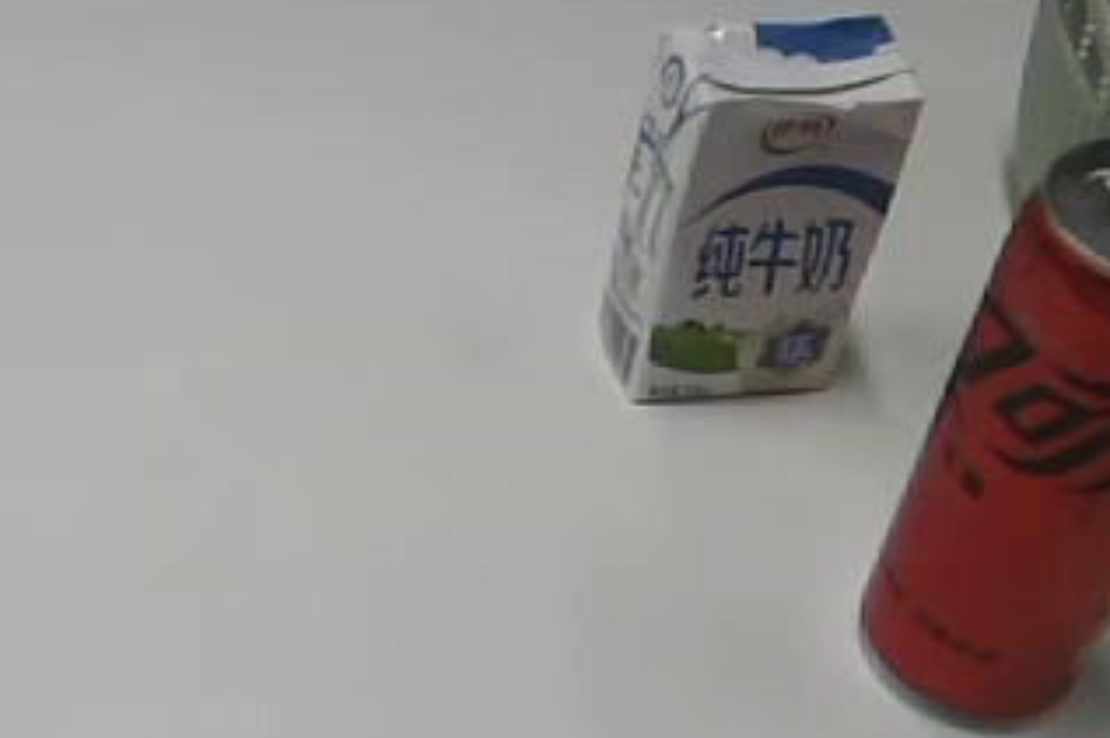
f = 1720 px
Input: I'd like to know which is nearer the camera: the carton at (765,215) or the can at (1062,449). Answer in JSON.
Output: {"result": "can"}
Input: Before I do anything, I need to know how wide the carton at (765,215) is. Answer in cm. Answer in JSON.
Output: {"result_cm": 7.0}
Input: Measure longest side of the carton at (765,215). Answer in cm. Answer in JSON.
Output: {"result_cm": 10.9}
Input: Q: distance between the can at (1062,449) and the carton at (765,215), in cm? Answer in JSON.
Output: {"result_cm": 12.0}
